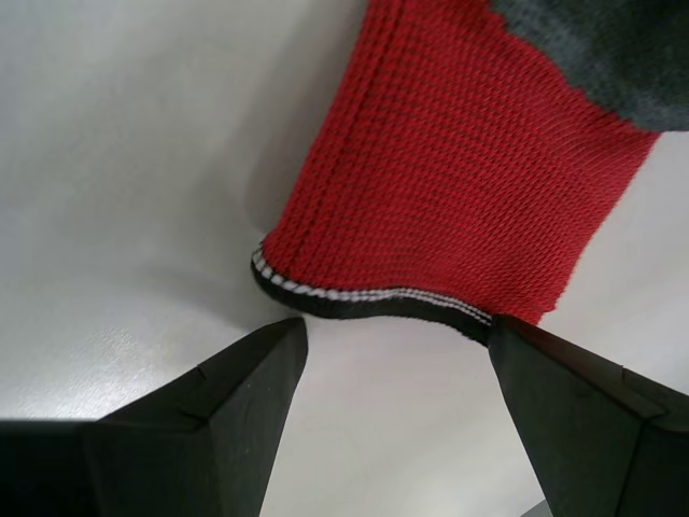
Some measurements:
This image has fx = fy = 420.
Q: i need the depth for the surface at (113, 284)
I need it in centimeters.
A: 9.0 cm
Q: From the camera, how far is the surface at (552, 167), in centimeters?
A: 9.8 cm
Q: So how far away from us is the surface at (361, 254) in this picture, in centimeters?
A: 8.7 cm
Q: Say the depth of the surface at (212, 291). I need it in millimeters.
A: 97 mm
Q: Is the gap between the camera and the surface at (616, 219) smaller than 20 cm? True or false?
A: True
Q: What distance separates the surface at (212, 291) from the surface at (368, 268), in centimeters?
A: 3.7 cm
